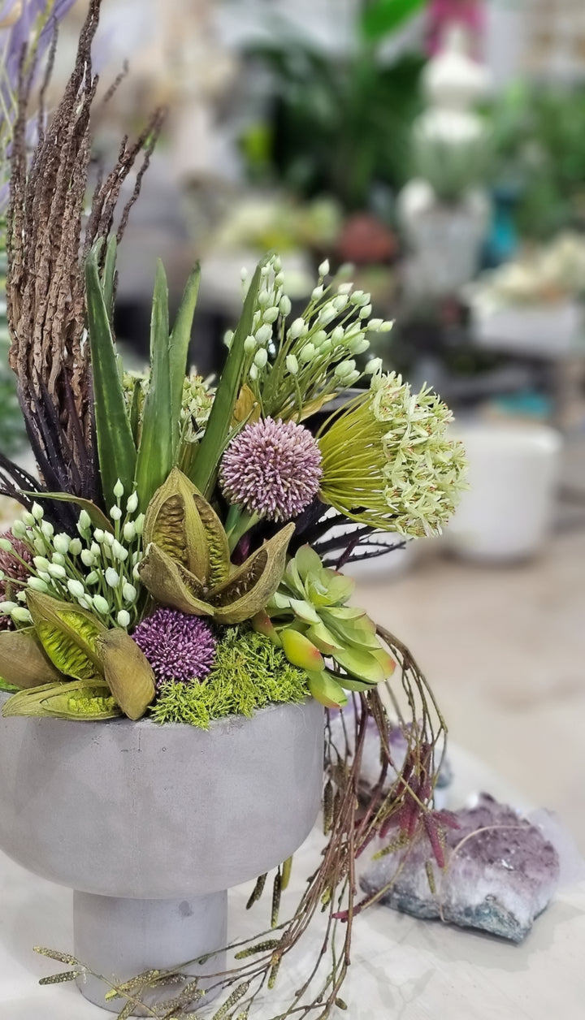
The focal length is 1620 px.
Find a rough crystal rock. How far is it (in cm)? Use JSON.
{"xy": [474, 873], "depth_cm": 125.5}
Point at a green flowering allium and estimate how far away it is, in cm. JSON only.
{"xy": [393, 460], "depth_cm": 106.8}
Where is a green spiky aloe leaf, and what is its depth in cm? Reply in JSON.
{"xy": [108, 389], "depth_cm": 104.3}
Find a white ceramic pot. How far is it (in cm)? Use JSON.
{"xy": [505, 490], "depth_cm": 398.1}
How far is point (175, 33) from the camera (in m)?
5.38
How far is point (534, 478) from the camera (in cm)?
398.6
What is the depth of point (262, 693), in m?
1.06
